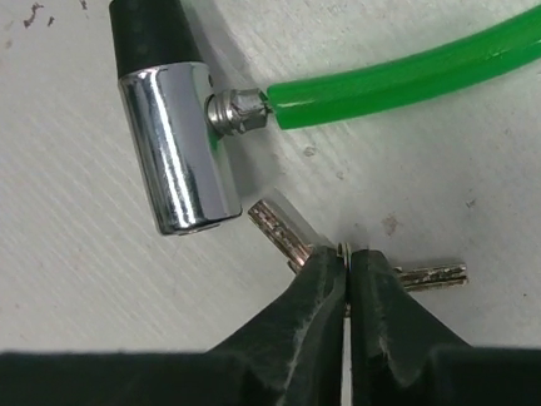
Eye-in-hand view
Could you estimate how far point (525, 204) is from the camera?
Answer: about 138 millimeters
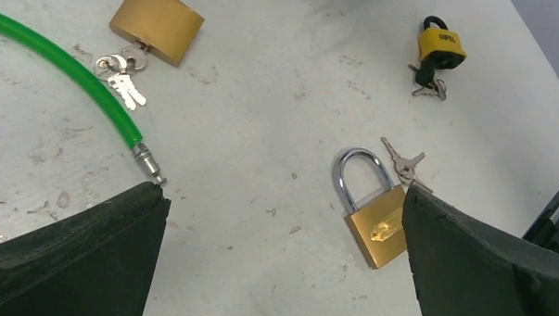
Could you estimate how far point (17, 189) is from the camera?
Answer: about 253 millimeters
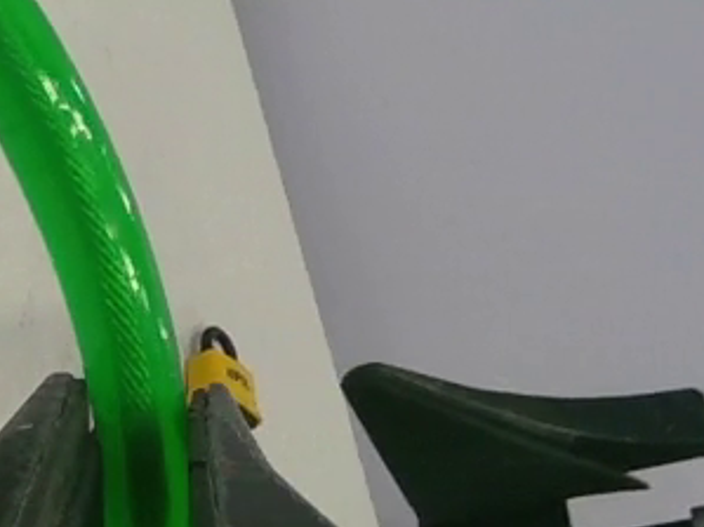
Could you estimate how far point (283, 335) is from the camera?
Answer: about 759 millimeters
